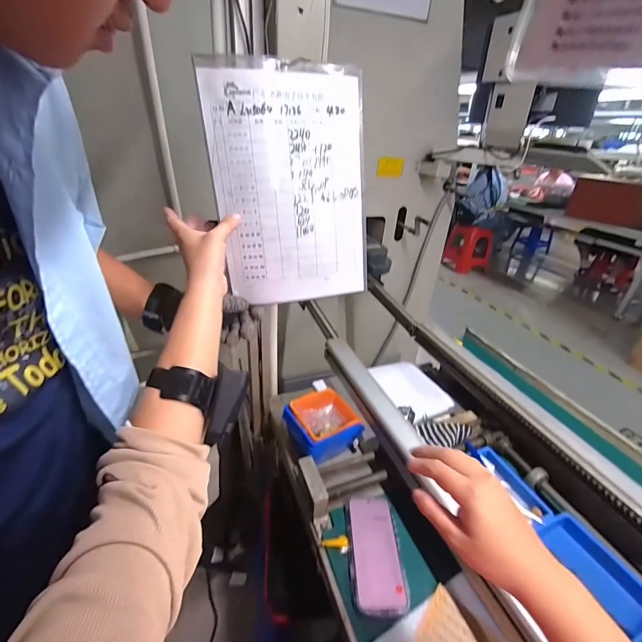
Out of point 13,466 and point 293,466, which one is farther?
point 293,466

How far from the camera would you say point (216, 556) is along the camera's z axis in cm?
111.6

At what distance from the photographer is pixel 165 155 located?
0.939 m

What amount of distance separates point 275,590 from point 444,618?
0.337 meters

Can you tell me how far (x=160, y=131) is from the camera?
35.72 inches

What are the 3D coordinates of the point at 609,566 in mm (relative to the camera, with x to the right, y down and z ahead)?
(480, 409, 561)

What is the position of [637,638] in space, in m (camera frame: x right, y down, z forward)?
(0.490, 0.491, 0.522)

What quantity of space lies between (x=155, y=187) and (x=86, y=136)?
0.222 m

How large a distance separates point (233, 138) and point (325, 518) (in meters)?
0.606

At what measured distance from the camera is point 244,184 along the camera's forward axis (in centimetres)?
44.7

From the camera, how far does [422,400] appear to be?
0.889 metres

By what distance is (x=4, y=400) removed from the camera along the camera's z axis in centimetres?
26.4

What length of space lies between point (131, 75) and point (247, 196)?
2.368ft

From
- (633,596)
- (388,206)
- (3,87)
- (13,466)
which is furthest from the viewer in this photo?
(388,206)

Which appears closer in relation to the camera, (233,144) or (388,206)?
(233,144)

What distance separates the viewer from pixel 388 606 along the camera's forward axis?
1.563 ft

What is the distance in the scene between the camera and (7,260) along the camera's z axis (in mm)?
247

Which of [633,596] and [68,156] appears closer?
[68,156]

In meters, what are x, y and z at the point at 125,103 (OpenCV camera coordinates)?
(-0.510, -0.566, 0.879)

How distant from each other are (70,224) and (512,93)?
131.4cm

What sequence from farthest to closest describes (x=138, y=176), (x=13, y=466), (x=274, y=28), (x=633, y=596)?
1. (x=138, y=176)
2. (x=633, y=596)
3. (x=274, y=28)
4. (x=13, y=466)

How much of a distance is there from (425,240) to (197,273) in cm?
129.6

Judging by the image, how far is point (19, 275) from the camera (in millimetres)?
257
